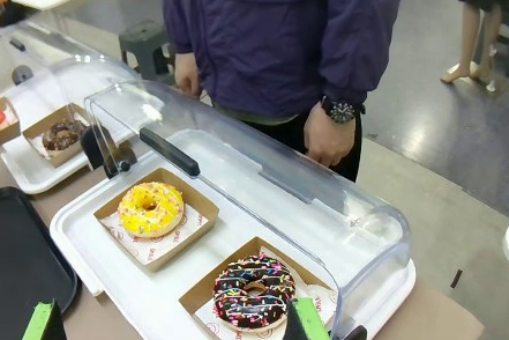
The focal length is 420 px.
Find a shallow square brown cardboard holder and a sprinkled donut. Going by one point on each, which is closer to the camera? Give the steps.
Shallow square brown cardboard holder: at (194, 198), depth ≈ 60.5 cm
Sprinkled donut: at (263, 273), depth ≈ 46.6 cm
Depths: 46.6 < 60.5
Closer to the camera: sprinkled donut
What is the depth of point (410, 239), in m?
0.36
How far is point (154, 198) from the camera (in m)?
0.60
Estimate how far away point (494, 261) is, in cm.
124.8
